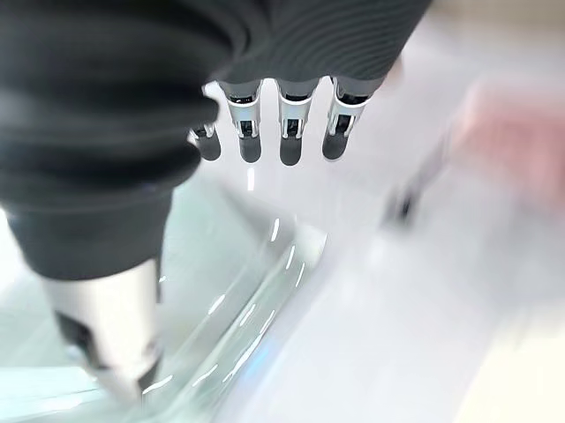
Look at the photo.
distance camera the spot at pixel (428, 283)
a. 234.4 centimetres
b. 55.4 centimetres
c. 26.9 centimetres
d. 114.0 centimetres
b.
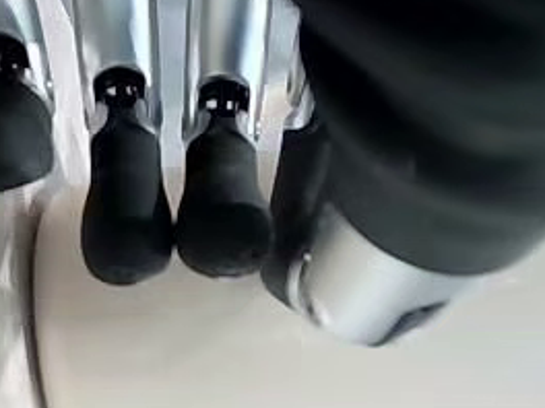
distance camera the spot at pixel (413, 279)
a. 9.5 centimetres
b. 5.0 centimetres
a.
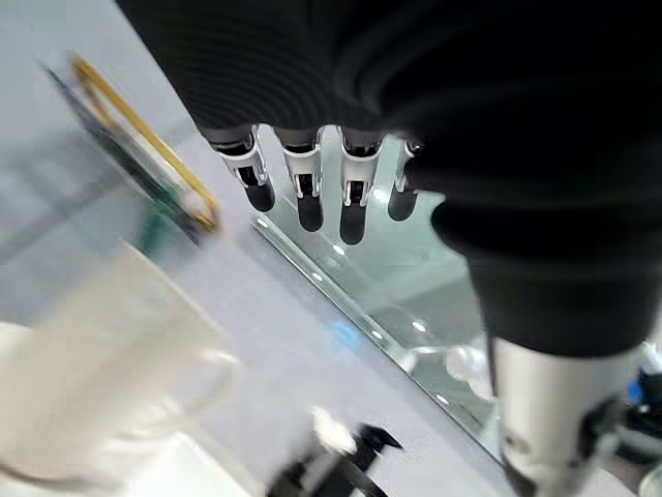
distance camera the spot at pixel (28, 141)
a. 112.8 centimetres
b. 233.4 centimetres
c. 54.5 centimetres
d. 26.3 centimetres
c.
